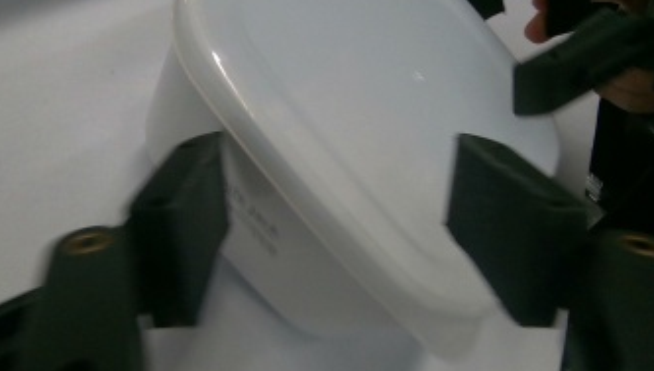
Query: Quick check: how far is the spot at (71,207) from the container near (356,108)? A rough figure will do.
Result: 4 in
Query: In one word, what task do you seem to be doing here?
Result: Grasping
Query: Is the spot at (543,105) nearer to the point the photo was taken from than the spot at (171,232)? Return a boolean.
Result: false
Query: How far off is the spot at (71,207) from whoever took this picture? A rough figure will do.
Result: 5 in
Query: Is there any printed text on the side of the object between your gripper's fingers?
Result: Yes, some small print.
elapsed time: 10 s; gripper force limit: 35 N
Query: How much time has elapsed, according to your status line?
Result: The elapsed time is 10 s.
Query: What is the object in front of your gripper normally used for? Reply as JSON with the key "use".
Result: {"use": "storing food or other items"}
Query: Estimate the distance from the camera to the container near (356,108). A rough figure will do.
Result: 5 in
